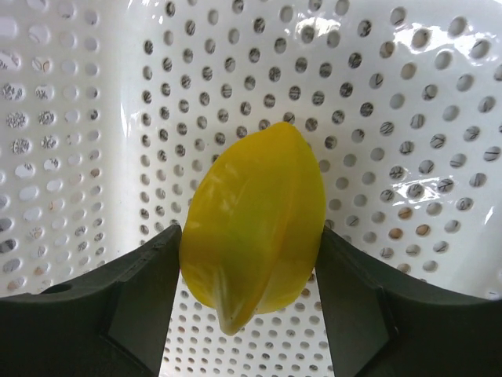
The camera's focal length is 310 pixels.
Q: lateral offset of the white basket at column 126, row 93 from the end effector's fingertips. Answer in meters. Left: 0.064 meters
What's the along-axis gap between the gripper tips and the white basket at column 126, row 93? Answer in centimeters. 6.0 centimeters
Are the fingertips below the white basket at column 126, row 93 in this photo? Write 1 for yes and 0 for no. 1
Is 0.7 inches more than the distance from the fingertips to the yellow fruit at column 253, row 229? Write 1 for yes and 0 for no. 0
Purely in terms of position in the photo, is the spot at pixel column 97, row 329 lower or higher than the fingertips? Lower
